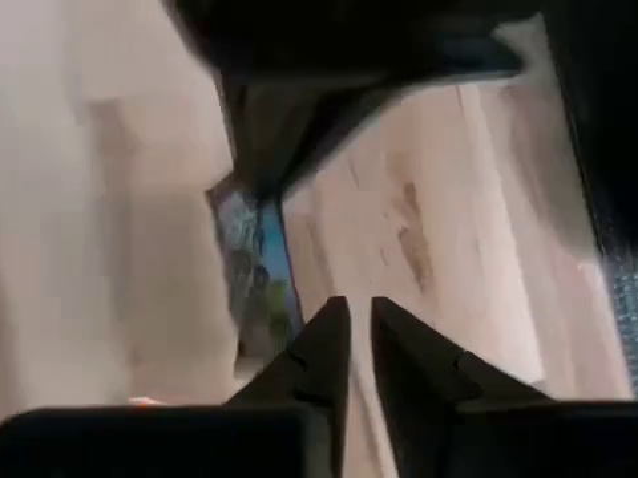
- the spot at (24, 380) depth (from camera): 16.6 cm
- depth excess of the spot at (317, 178) over the spot at (459, 391): 13.3 cm
- the spot at (215, 132) camera depth: 18.6 cm
